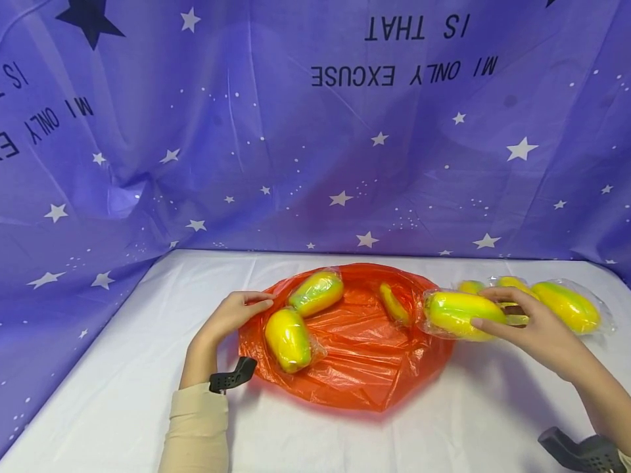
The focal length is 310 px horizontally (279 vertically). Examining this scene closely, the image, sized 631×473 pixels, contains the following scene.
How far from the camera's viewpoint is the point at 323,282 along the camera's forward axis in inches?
21.87

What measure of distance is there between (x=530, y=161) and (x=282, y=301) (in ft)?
1.647

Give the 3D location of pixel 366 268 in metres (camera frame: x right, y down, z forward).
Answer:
(0.098, 0.068, 0.583)

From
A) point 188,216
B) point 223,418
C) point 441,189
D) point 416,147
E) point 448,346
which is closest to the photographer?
point 223,418

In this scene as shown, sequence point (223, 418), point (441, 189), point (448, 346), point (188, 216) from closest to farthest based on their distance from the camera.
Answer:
point (223, 418) → point (448, 346) → point (441, 189) → point (188, 216)

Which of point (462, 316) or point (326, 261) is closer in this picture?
point (462, 316)

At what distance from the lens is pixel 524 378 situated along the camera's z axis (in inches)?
18.51

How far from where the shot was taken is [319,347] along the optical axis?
1.548ft

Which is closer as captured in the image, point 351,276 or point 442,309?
point 442,309

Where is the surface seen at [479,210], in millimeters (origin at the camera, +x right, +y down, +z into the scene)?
(313, -54, 586)

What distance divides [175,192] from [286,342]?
395 millimetres

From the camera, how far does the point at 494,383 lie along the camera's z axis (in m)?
0.468

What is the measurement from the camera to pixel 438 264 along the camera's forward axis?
2.243 ft

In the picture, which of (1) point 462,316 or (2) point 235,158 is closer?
(1) point 462,316

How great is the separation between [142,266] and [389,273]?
55.2 cm

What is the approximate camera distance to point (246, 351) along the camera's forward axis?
0.465 meters

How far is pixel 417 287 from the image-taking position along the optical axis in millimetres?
513

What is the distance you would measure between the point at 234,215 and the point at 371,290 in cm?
33.1

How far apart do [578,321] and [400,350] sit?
28.4 cm

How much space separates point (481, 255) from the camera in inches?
26.11

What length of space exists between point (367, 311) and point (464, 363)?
0.600ft

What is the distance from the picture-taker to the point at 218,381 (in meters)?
0.406

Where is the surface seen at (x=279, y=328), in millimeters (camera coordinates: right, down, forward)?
(-57, 164, 494)
